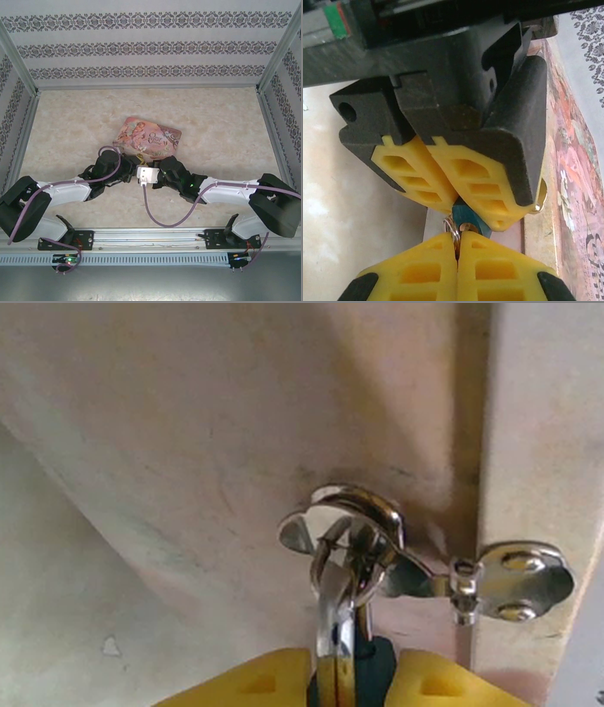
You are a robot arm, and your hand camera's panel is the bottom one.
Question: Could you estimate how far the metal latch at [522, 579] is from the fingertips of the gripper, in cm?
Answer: Approx. 3.0 cm.

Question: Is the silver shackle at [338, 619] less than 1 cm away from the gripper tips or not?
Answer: No.

